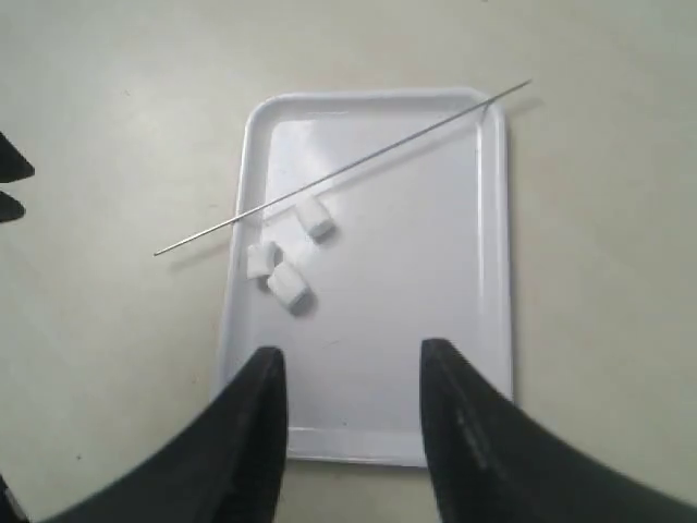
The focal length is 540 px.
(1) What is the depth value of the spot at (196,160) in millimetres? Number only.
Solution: 425
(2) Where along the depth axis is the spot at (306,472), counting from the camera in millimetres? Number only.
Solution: 346
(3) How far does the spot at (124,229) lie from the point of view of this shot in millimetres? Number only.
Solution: 417
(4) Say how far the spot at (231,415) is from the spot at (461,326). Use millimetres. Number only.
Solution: 291
